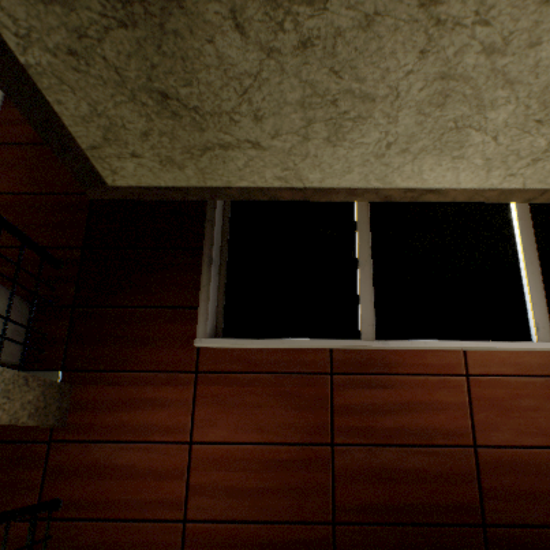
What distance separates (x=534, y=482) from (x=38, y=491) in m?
3.40

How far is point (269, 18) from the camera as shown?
85.9 inches

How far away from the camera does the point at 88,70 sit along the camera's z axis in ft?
8.27

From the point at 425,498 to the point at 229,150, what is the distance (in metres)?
2.75

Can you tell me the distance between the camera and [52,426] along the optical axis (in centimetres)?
295

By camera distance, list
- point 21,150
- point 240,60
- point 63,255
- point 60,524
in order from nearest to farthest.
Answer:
point 240,60 → point 60,524 → point 63,255 → point 21,150

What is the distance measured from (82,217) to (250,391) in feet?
6.67

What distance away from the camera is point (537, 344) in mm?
3093

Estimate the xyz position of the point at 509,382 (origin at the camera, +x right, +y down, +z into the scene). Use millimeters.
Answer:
(1728, 798, 3106)

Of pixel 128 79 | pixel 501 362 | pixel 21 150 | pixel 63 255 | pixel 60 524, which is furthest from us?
pixel 21 150

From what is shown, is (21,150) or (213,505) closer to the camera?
(213,505)

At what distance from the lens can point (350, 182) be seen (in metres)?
3.44

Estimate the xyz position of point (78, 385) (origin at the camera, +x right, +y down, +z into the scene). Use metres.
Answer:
(-1.45, 0.82, 3.23)

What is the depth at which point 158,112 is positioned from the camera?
2807 millimetres

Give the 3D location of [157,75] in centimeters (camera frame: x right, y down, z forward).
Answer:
(-65, -110, 254)

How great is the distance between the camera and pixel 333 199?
3.69 metres

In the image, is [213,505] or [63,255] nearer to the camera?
[213,505]

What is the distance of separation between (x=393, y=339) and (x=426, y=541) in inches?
56.0

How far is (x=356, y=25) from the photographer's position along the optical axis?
2.19 m

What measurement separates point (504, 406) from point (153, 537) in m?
2.60

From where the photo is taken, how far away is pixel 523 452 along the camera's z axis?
115 inches

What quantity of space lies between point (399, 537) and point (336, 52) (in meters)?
2.97

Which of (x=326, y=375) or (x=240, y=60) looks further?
(x=326, y=375)
